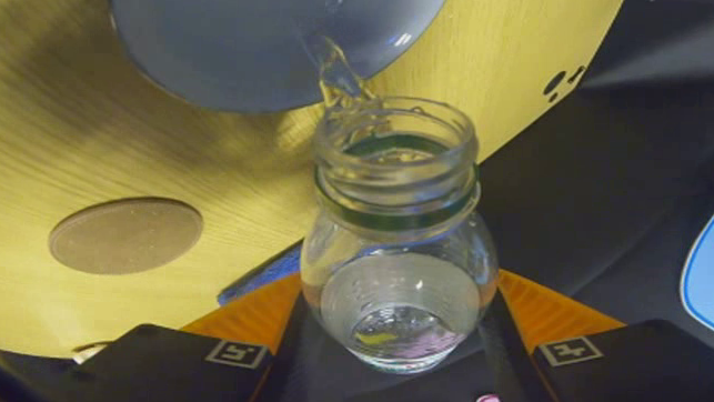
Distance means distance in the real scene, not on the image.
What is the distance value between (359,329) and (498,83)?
0.298 m

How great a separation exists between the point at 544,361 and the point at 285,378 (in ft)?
0.215

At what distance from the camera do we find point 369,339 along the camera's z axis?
0.111m

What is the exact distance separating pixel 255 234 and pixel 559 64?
0.407 meters

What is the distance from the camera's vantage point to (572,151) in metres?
0.456

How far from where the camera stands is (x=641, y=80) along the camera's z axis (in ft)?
1.226

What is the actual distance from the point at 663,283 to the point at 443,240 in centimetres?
45.9

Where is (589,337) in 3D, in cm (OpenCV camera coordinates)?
(5.9, 4.5, 7.3)

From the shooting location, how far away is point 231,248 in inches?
11.38

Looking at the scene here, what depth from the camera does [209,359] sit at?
0.252 ft

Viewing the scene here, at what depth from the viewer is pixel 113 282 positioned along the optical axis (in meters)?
0.233

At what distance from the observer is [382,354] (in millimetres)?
116

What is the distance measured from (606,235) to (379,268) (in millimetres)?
436

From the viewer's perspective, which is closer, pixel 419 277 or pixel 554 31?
pixel 419 277

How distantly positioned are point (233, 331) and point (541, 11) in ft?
1.032

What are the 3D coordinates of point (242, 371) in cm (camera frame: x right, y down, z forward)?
(-2.8, 4.8, 7.4)

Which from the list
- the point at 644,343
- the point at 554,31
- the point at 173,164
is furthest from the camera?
the point at 554,31

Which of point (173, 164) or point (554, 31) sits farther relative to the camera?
point (554, 31)

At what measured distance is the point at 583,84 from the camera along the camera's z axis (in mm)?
445

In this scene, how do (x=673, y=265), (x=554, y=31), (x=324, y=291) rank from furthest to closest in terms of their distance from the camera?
(x=673, y=265) → (x=554, y=31) → (x=324, y=291)

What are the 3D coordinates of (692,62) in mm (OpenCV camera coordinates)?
(498, -206, 306)

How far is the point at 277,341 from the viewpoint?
94 millimetres

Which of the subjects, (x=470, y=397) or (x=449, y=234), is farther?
(x=470, y=397)
